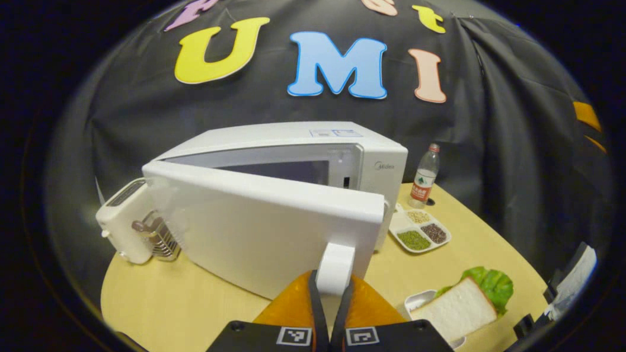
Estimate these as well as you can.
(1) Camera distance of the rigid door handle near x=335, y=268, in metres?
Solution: 0.112 m
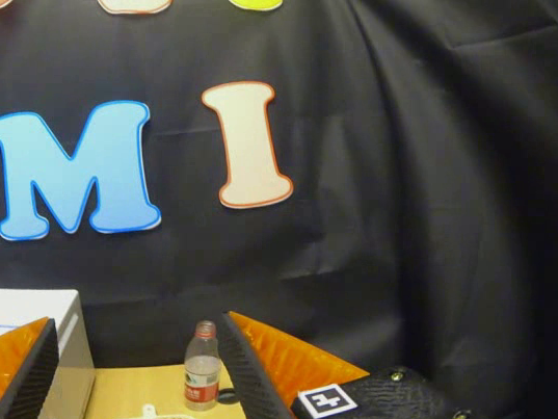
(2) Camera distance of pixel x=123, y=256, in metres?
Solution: 0.618 m
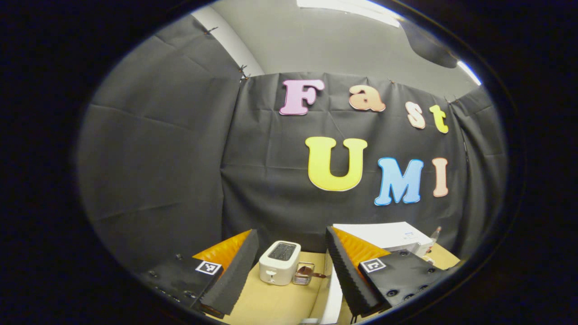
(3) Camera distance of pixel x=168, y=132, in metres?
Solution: 0.450 m
